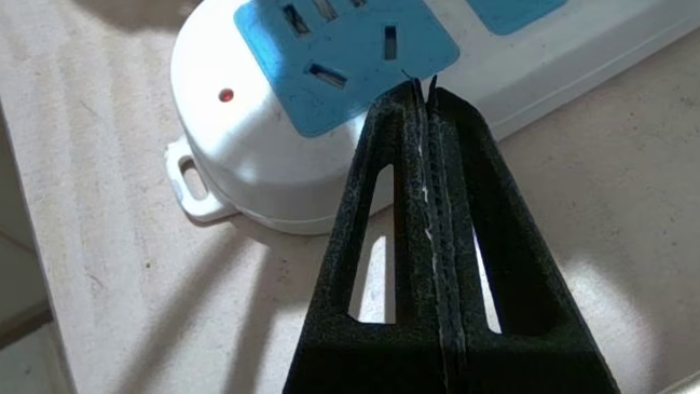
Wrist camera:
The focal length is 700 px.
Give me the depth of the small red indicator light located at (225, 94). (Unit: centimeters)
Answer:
The camera is 14.2 cm from the small red indicator light located at (225, 94).
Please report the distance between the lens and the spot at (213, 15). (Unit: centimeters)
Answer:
I'd estimate 14.7 cm.
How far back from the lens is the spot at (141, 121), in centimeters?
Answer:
16.0 cm or so.
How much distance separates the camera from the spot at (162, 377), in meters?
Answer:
Estimated at 0.141 m.
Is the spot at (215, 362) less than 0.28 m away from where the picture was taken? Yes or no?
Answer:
Yes.
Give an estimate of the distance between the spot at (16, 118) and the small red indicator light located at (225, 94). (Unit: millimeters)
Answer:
Somewhere around 57 mm.
